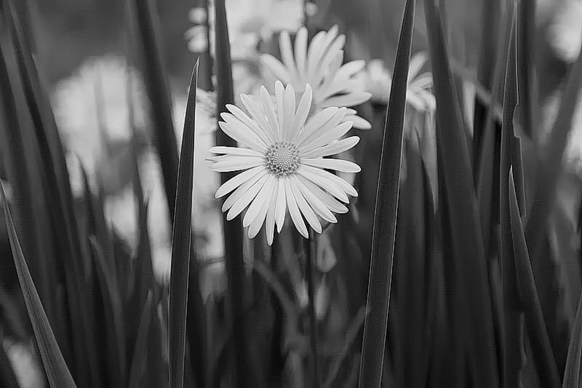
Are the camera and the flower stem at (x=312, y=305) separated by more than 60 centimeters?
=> no
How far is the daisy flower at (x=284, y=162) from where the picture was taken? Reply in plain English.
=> Maybe 21.7 centimeters.
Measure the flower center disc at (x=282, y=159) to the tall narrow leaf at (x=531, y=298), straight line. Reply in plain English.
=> Approximately 11.5 centimeters.
